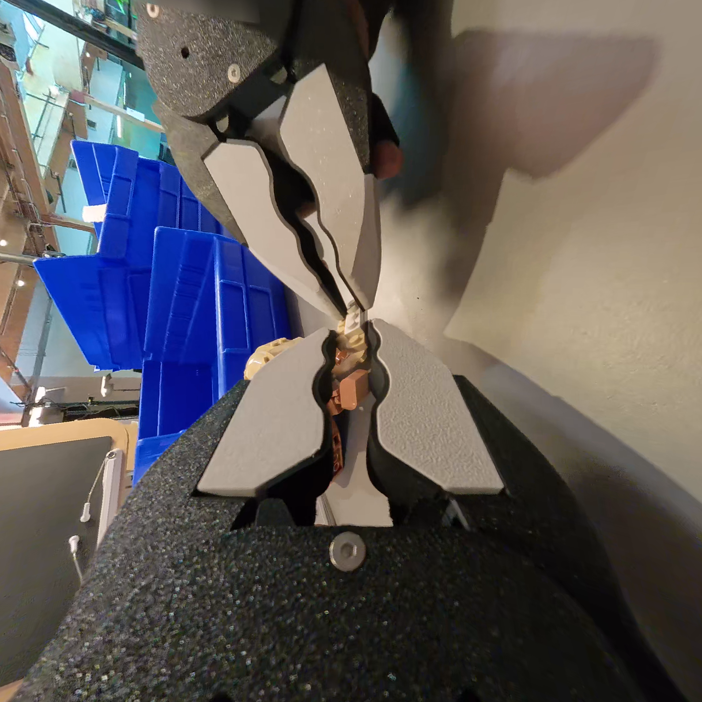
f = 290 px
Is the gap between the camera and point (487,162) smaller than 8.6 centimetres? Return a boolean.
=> false
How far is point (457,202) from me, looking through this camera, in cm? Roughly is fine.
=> 16 centimetres
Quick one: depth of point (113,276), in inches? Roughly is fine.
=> 14 inches
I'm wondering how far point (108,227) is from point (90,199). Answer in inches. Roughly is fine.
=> 8 inches
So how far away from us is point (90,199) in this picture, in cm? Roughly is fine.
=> 46 centimetres
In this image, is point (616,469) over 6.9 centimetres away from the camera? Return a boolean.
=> true
